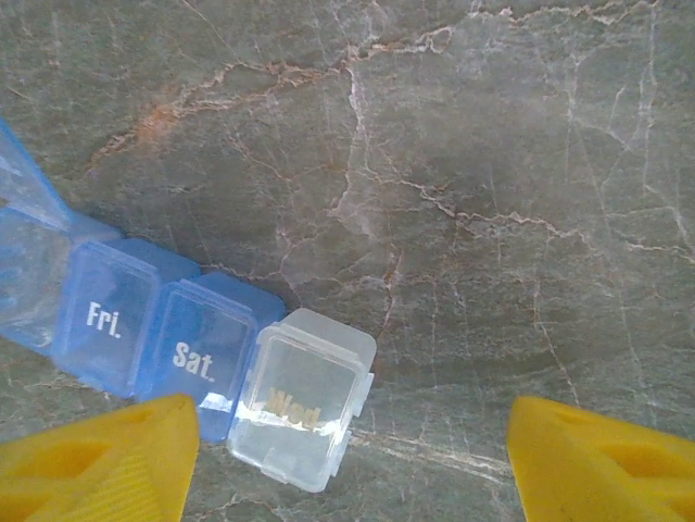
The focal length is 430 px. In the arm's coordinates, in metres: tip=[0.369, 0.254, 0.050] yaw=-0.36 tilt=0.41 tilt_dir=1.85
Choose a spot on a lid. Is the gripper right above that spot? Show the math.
Lid: at (27, 190)
Spot straight below the gripper: (363, 398)
Error right in the picture ≈ -0.085 m
Error up in the picture ≈ 0.049 m
Picture right, in the arm's axes = (cos(yaw), sin(yaw)) = (cos(-0.36), sin(-0.36)) = (0.936, -0.352)
Picture up, in the arm's axes = (-sin(yaw), cos(yaw)) = (0.352, 0.936)
Move = error right · picture right + error up · picture up = -0.085 · (0.936, -0.352) + 0.049 · (0.352, 0.936) = (-0.062, 0.076) m
Target = tip + move = (0.369, 0.254) + (-0.062, 0.076) = (0.307, 0.330) m
Distance to move = √((-0.062)² + 0.076²) = 0.098 m
Lined up (within 0.02 m)? 0.098 ≥ 0.02, so no
